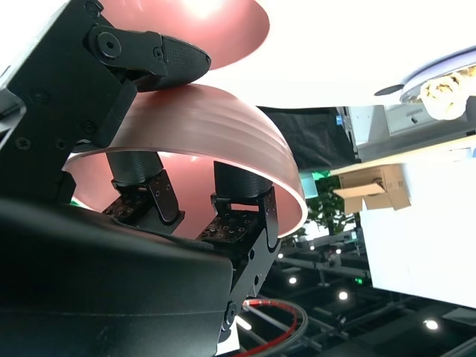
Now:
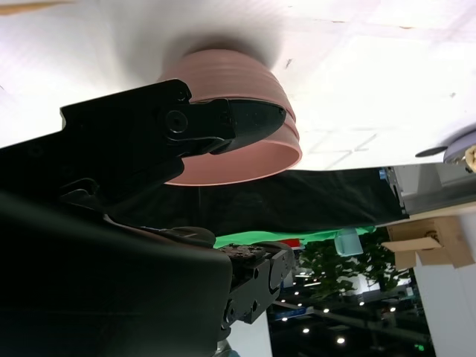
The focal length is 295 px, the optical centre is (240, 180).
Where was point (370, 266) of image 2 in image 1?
[321, 213]
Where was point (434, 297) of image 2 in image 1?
[375, 237]
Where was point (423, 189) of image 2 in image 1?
[373, 138]
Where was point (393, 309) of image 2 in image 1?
[338, 251]
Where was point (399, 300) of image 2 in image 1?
[344, 243]
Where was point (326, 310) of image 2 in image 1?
[280, 255]
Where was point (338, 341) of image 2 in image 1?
[291, 281]
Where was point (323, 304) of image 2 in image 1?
[277, 250]
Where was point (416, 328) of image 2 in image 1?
[357, 265]
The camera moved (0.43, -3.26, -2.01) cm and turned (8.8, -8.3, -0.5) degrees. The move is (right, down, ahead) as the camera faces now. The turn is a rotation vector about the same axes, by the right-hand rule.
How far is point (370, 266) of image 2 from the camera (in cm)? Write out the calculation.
In image 1: (321, 213)
Lens distortion: small
With the camera's turn undone = (321, 213) rotated by (-8.8, 8.3, 0.5) degrees = (372, 264)
Disparity in x = 372 − 370 = 2 px, too small to triangulate
Depth ≈ 366.4 cm
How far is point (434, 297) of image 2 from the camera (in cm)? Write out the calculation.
In image 1: (375, 237)
Lens distortion: small
With the camera's turn undone = (375, 237) rotated by (-8.8, 8.3, 0.5) degrees = (438, 295)
Disparity in x = 438 − 434 = 4 px, too small to triangulate
Depth ≈ 219.7 cm
